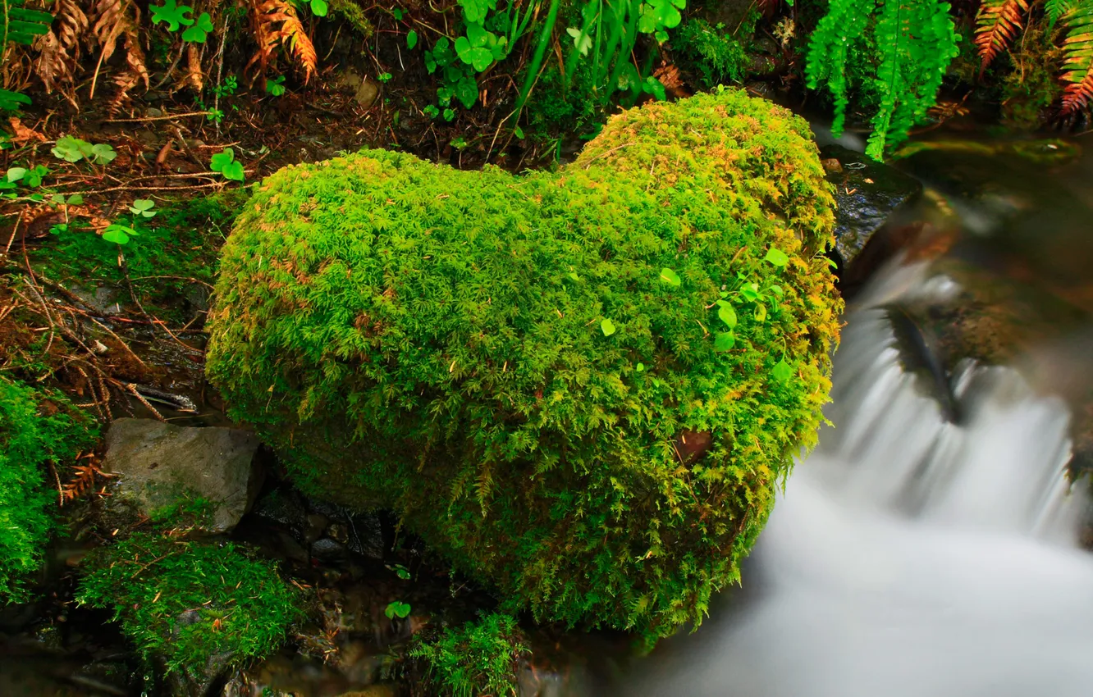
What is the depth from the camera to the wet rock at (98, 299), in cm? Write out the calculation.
Edge pixels: (69, 289), (121, 307)
Physical size across the line of sight ≈ 22.1 cm
Size in pixels = √((121 − 69)² + (307 − 289)²) = 55 px
Focal length ≈ 670 px
Distance = focal length × physical size ÷ size in pixels = 670 × 22.1 ÷ 55 = 269.2 cm
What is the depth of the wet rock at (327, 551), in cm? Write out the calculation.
Edge pixels: (311, 549), (344, 549)
Physical size across the line of sight ≈ 12.6 cm
Size in pixels = 344 − 311 = 33 px
Distance = focal length × physical size ÷ size in pixels = 670 × 12.6 ÷ 33 = 255.8 cm
